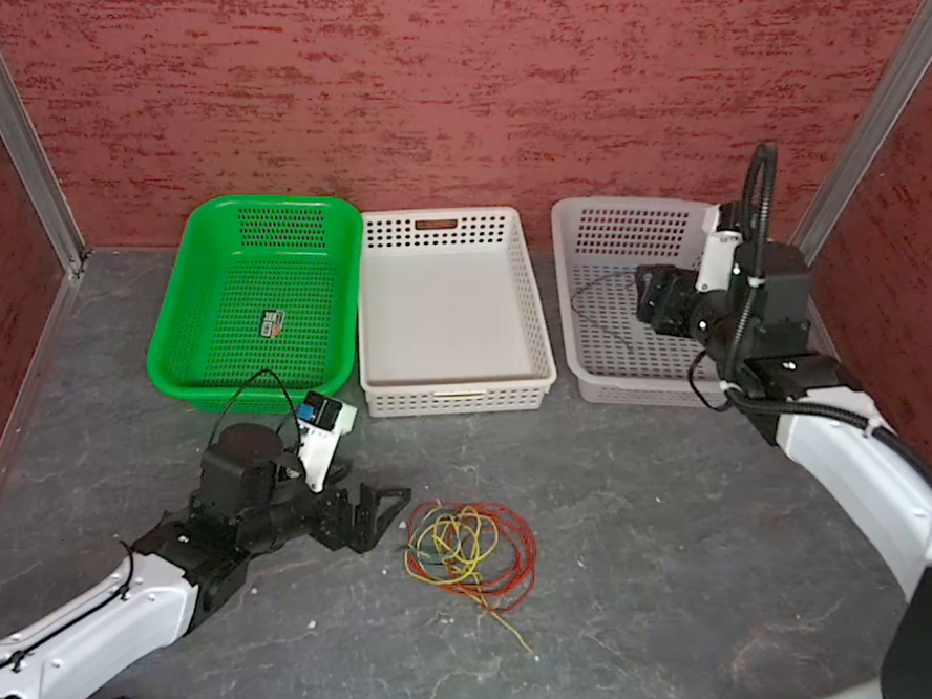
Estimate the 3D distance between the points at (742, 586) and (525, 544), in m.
0.260
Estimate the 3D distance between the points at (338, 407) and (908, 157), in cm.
86.4
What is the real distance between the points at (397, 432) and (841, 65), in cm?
78.0
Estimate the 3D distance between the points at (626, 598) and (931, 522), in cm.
45.8
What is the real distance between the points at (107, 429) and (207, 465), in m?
0.442
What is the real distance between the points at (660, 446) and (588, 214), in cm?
38.2
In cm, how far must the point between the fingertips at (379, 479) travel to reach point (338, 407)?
12.3
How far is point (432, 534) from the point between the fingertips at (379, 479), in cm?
12.9
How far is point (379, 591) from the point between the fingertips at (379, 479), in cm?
15.0
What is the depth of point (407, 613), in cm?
87.3
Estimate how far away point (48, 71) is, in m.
1.035
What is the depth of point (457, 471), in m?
0.993
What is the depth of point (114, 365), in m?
1.102
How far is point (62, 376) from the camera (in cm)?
109.0
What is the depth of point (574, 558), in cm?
91.7
